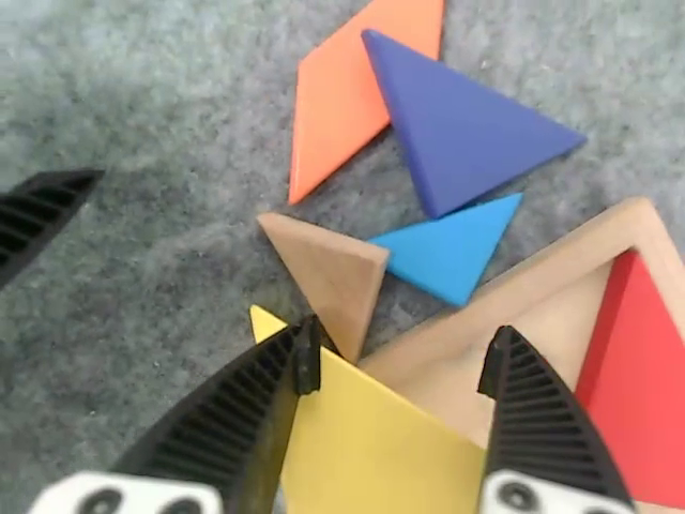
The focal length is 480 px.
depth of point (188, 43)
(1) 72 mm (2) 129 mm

2

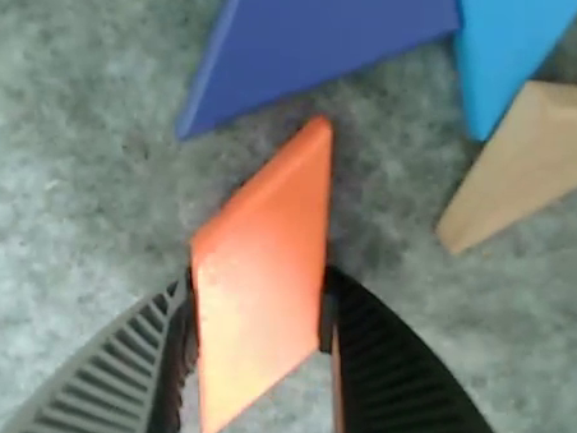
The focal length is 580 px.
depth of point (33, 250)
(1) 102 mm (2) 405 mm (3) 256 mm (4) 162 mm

1

